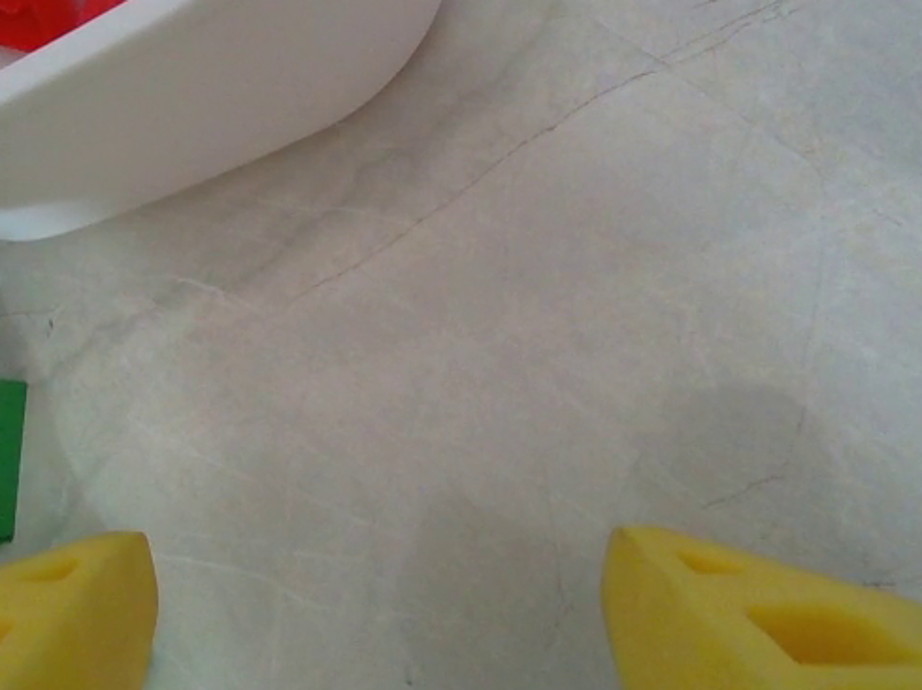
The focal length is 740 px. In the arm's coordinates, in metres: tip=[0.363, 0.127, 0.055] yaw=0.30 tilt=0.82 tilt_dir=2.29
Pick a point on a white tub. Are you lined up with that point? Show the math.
White tub: at (244, 44)
Where the gripper would land if lowered straight down: (473, 546)
Gap right in the picture: about -0.019 m
Gap up in the picture: about 0.076 m
Picture right, in the arm's axes = (cos(yaw), sin(yaw)) = (cos(0.30), sin(0.30)) = (0.955, 0.296)
Picture up, in the arm's axes = (-sin(yaw), cos(yaw)) = (-0.296, 0.955)
Move = gap right * picture right + gap up * picture up = -0.019 * (0.955, 0.296) + 0.076 * (-0.296, 0.955) = (-0.041, 0.067) m
Goal = tip + move = (0.363, 0.127) + (-0.041, 0.067) = (0.322, 0.194) m
Distance to move = sqrt((-0.041)^2 + 0.067^2) = 0.079 m
Lined up (within 0.02 m)? 0.079 >= 0.02, so no
